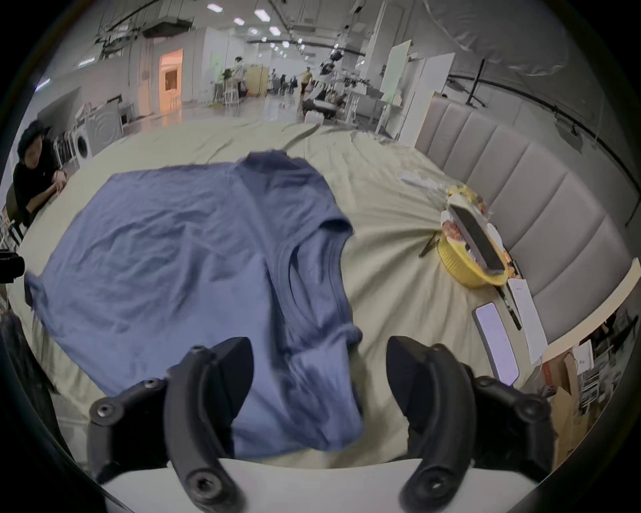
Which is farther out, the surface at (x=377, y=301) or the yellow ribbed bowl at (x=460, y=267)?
the yellow ribbed bowl at (x=460, y=267)

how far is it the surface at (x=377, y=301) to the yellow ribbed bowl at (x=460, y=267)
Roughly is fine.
approx. 7 inches

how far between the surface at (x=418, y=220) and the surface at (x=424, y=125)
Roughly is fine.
approx. 32 inches

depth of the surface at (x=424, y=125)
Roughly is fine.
approx. 30 inches

